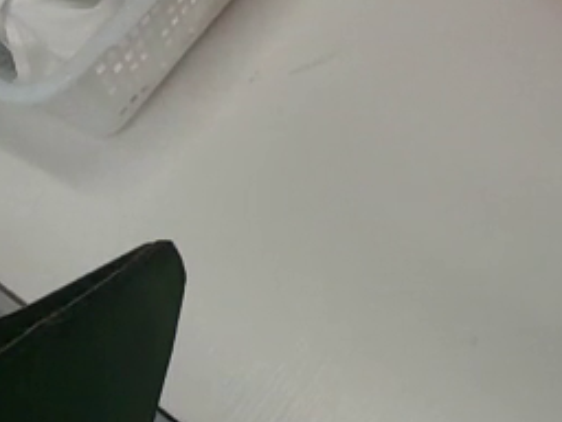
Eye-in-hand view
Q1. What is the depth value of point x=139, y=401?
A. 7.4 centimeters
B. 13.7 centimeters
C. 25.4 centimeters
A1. B. 13.7 centimeters

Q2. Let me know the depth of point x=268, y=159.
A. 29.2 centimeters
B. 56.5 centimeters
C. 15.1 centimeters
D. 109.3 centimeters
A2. B. 56.5 centimeters

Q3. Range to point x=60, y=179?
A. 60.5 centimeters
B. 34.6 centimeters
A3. A. 60.5 centimeters

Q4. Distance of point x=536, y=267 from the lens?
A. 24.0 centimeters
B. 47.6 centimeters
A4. B. 47.6 centimeters

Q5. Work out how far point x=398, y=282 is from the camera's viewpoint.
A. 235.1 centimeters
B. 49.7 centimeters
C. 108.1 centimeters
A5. B. 49.7 centimeters

